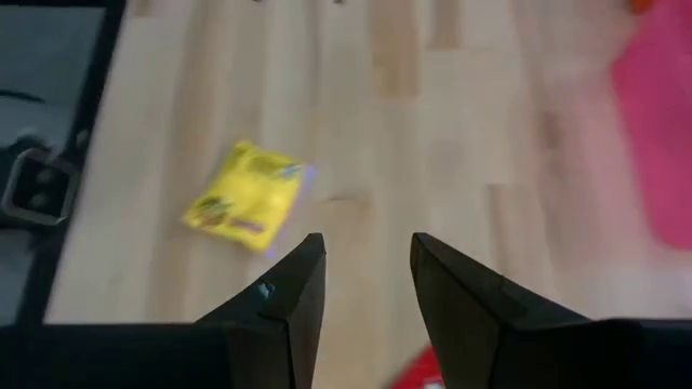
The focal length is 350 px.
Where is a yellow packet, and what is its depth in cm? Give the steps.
Pixel: (241, 210)
Endpoints: (225, 236), (269, 152)
Span in the image = sqrt((269 - 225)**2 + (236 - 152)**2) = 95 px
Real span ~ 6.7 cm
Distance from the camera = focal length * real span / span in the image = 350 * 6.7 / 95 = 24.7 cm
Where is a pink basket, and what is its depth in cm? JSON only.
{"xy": [652, 69], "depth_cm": 24.8}
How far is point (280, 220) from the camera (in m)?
0.254
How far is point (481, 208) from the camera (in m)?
0.264
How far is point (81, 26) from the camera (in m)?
0.324
